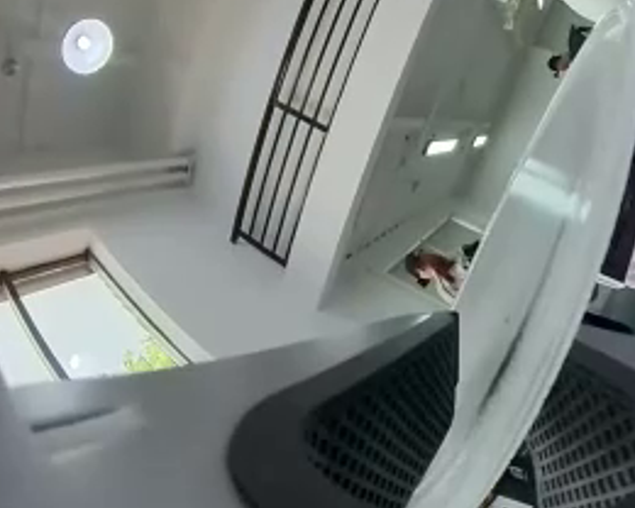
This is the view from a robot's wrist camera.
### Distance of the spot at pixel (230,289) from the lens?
Looks like 394.4 centimeters.

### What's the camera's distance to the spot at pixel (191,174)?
457.3 centimeters or so.

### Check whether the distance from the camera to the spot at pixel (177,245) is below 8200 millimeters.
Yes.

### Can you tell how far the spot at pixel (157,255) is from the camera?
I'd estimate 404.0 centimeters.

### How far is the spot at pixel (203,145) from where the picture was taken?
Around 430.8 centimeters.

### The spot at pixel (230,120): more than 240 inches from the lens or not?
No.

